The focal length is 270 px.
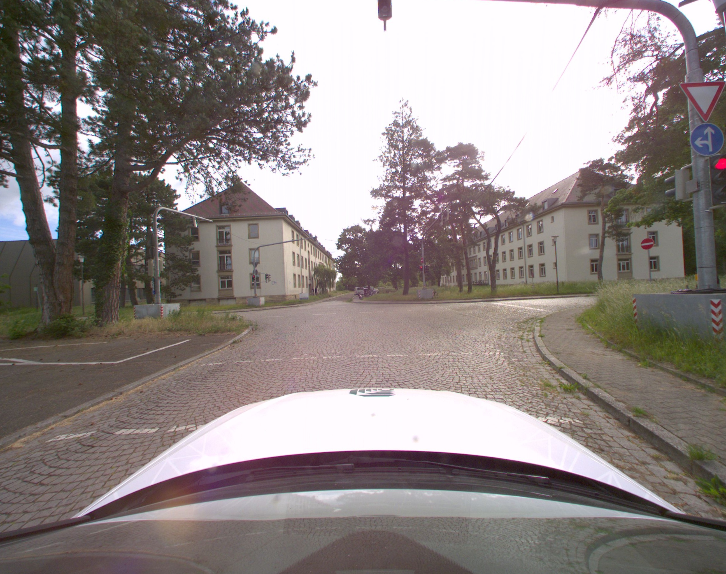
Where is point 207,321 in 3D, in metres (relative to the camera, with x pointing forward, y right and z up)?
(12.89, -7.65, -1.66)

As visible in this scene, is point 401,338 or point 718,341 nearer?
point 718,341

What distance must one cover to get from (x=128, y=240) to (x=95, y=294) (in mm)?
2556

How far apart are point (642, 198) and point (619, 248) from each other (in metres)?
40.8

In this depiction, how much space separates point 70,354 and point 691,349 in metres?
13.4

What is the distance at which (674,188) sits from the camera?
17.7 ft

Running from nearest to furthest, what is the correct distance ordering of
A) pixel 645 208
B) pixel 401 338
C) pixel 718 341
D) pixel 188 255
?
pixel 718 341
pixel 401 338
pixel 645 208
pixel 188 255

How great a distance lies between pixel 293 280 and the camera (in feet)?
138

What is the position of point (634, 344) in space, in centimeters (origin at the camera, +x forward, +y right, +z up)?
(519, 509, -111)

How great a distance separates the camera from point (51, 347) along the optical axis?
8281 millimetres

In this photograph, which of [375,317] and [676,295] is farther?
[375,317]

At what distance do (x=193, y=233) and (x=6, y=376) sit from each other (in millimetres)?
41987

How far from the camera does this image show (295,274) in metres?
43.9

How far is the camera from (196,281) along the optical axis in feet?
112

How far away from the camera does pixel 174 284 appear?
3173cm

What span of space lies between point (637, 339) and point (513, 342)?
2384mm

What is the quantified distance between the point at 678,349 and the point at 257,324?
13.5 metres

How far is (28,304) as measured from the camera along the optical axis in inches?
1481

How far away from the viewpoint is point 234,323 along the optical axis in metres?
11.7

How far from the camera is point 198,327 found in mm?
10523

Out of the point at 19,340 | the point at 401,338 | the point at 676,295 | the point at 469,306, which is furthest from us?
the point at 469,306

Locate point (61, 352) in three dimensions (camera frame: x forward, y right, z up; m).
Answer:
(7.52, -8.47, -1.83)

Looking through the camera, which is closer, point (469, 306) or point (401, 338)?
point (401, 338)
